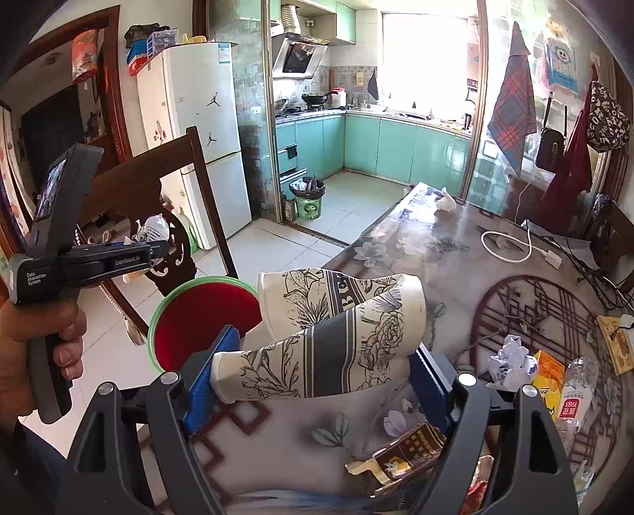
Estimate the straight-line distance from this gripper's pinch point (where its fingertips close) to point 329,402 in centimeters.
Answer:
14.0

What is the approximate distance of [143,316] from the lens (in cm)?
121.7

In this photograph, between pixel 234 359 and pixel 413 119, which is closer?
pixel 234 359

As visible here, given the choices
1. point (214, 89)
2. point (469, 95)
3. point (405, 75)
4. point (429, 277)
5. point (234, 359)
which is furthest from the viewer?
point (405, 75)

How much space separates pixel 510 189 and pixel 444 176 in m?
1.55

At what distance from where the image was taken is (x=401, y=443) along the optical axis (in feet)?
0.55

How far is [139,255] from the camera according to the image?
15.6 cm

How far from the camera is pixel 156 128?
1.16 metres

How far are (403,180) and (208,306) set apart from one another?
2.57 metres

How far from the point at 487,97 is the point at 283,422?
1225 mm

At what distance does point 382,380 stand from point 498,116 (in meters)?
1.11

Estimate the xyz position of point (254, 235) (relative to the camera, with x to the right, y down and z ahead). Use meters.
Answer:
(-0.485, -0.242, 1.816)

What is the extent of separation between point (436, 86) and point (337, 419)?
311.8cm

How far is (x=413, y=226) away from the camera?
18.55 inches

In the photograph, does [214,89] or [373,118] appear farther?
[373,118]

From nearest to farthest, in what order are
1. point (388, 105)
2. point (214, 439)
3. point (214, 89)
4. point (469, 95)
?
point (214, 439)
point (214, 89)
point (469, 95)
point (388, 105)

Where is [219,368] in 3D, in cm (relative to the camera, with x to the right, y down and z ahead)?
(-3.5, 3.6, 7.8)

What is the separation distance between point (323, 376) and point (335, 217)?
1.96 m

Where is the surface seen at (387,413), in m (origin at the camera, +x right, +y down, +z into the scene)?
(0.071, 0.151, 0.211)

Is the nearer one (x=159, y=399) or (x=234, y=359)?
(x=159, y=399)

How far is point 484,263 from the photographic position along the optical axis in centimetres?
38.3

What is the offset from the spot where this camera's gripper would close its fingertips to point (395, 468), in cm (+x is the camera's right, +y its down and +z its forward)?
(6.7, 14.2, 2.3)

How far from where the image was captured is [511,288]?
33.2cm

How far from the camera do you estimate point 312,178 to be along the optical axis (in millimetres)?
1865

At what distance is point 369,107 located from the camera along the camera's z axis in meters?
2.50

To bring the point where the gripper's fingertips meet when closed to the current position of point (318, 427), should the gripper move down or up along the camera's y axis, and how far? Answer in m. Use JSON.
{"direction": "down", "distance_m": 0.122}

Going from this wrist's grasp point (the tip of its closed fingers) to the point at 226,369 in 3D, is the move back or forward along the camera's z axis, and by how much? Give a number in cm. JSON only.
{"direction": "back", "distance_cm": 5.2}
